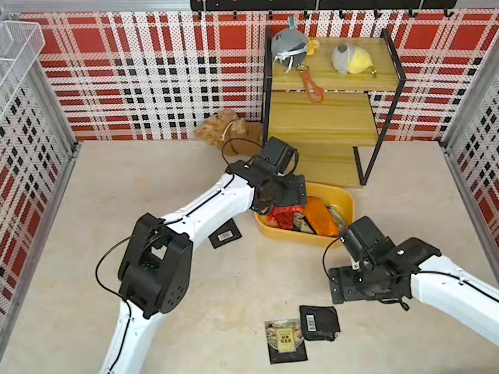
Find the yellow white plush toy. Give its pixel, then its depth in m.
(347, 59), 0.866 m
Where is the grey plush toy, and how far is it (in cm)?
(289, 45), 87.0 cm
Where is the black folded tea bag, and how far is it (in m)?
(319, 322), 0.882 m
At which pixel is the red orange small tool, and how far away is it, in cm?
(315, 94), 86.2 cm
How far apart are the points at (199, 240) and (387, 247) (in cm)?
31.2
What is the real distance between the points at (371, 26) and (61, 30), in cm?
76.8
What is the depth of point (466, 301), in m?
0.511
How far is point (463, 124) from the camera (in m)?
1.187
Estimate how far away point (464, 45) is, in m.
1.029
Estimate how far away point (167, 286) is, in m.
0.567
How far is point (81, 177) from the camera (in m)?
1.172
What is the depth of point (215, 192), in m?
0.665
